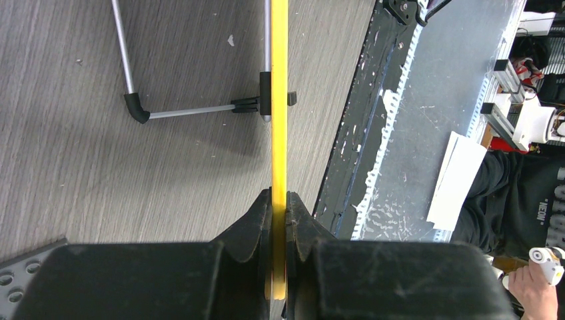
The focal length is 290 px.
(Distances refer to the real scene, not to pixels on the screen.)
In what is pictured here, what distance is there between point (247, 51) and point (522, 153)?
3.798 feet

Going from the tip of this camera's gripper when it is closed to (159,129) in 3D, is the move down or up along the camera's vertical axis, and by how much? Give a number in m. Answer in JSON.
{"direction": "up", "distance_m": 0.047}

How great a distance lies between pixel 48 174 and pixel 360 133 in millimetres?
378

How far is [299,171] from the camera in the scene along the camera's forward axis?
379 mm

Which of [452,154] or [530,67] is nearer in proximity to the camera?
[452,154]

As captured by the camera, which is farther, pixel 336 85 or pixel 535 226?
pixel 535 226

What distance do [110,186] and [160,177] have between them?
41 millimetres

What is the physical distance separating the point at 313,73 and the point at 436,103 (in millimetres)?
343

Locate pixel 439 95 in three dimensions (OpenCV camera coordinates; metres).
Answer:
(0.314, -0.132, 0.571)

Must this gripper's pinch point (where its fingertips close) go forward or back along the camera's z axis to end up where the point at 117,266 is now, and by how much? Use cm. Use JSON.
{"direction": "back", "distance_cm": 11.8}

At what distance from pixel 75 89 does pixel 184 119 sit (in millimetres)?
86

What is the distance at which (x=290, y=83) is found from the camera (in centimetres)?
33.9

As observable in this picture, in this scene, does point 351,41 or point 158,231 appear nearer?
point 158,231

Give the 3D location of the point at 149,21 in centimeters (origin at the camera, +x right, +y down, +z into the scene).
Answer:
(-11.0, -11.6, 23.6)

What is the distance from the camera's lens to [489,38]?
66.4cm

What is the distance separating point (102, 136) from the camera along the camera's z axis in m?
0.233

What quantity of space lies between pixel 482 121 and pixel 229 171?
2.361 ft

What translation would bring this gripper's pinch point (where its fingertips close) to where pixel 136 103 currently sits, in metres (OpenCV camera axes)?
(-0.120, -0.067, 0.092)

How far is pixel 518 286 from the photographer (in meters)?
1.059

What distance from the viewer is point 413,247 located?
33mm

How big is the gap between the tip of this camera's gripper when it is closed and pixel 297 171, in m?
0.229

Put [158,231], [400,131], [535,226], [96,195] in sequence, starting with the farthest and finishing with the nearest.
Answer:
[535,226], [400,131], [158,231], [96,195]

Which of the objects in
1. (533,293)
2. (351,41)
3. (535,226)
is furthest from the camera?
(533,293)

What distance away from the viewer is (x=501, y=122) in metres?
0.769

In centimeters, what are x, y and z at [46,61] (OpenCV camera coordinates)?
(-16.7, -7.1, 20.2)

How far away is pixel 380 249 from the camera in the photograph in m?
0.033

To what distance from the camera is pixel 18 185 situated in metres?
0.207
